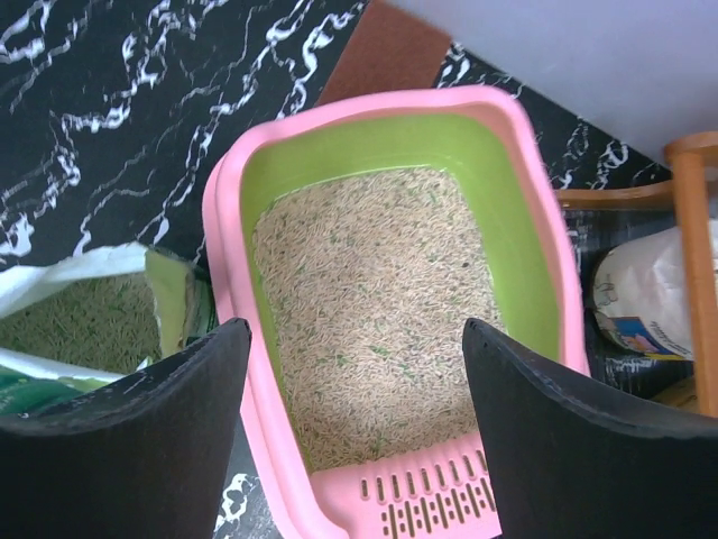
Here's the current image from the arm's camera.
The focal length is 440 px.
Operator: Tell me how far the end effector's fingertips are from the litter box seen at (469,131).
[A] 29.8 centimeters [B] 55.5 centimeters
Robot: [A] 29.8 centimeters
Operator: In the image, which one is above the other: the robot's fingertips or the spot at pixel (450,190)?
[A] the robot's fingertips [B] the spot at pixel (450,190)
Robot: [B] the spot at pixel (450,190)
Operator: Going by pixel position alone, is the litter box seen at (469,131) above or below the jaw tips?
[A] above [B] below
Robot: [A] above
